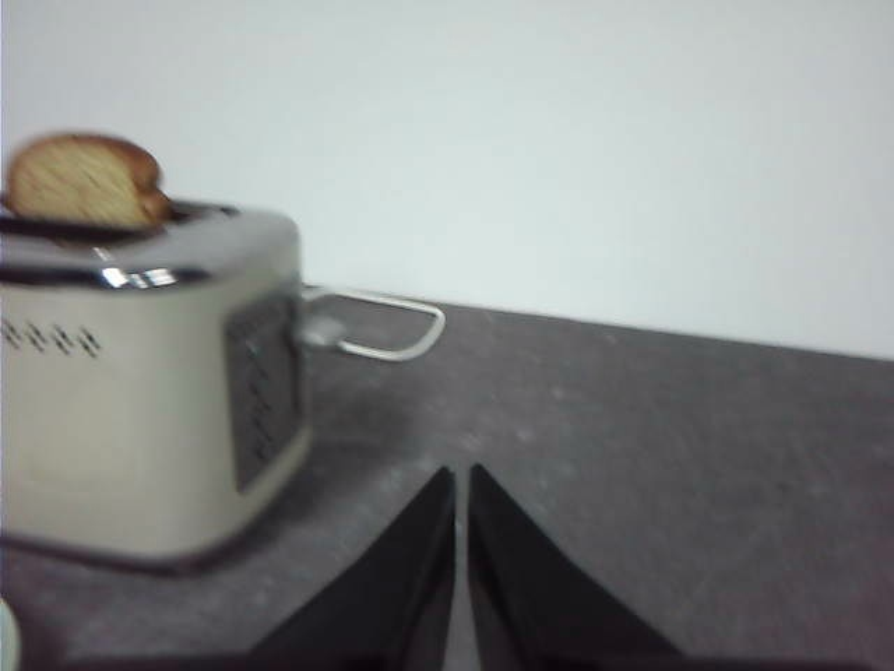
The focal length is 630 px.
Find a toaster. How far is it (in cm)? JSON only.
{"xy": [157, 394], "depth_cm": 30.1}
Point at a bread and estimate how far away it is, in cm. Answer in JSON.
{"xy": [70, 178], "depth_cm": 36.5}
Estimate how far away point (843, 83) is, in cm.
60.5
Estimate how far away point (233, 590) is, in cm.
34.5
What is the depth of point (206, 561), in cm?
36.3
